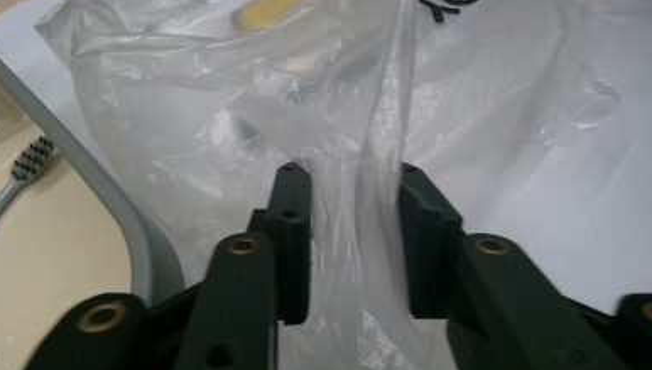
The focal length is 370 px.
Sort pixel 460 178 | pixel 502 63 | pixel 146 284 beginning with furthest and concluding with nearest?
pixel 502 63
pixel 460 178
pixel 146 284

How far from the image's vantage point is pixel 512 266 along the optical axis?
67 mm

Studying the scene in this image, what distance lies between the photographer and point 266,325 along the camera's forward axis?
2.04 inches

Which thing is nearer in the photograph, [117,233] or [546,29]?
[117,233]

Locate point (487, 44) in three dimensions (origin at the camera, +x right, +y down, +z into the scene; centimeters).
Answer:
(9.2, -8.0, 21.0)

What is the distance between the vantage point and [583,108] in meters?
0.185

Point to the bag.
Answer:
[218,87]

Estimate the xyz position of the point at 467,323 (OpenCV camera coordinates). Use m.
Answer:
(0.027, 0.026, 0.069)

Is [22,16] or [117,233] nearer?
[117,233]

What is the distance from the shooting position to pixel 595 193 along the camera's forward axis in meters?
0.160

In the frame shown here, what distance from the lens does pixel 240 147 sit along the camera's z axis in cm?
18.4

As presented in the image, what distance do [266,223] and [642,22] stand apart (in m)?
0.255

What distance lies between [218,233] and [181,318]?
104 millimetres

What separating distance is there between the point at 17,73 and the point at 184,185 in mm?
208

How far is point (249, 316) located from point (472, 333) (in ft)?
0.133

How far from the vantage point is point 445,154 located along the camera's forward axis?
179mm

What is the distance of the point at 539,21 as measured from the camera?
0.711 ft

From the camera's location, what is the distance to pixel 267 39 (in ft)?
0.740
